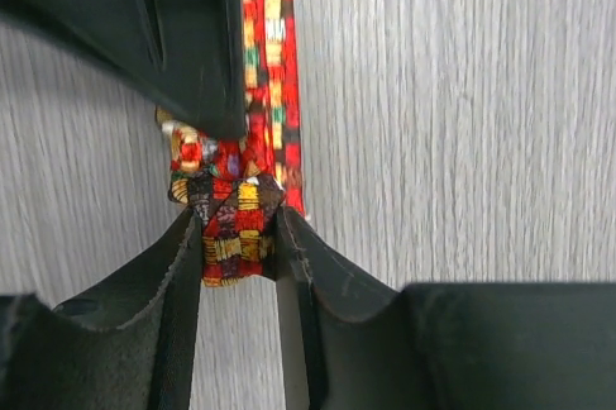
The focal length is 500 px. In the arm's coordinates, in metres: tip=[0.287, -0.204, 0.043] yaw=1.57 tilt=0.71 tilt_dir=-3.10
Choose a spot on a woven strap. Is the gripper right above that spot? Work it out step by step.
Woven strap: pixel (234, 182)
Going straight down, the gripper lands at: (243, 214)
Offset right in the image: about -0.002 m
Offset up in the image: about 0.008 m
Image right, in the arm's axes = (cos(yaw), sin(yaw)) = (cos(1.57), sin(1.57)) = (0.001, 1.000)
Image up, in the arm's axes = (-sin(yaw), cos(yaw)) = (-1.000, 0.001)
Move = offset right * image right + offset up * image up = -0.002 * (0.001, 1.000) + 0.008 * (-1.000, 0.001) = (-0.008, -0.002) m
Goal = tip + move = (0.287, -0.204) + (-0.008, -0.002) = (0.279, -0.206) m
Length of the move = sqrt((-0.008)^2 + (-0.002)^2) = 0.008 m
Lined up (within 0.02 m)? 0.008 < 0.02, so yes
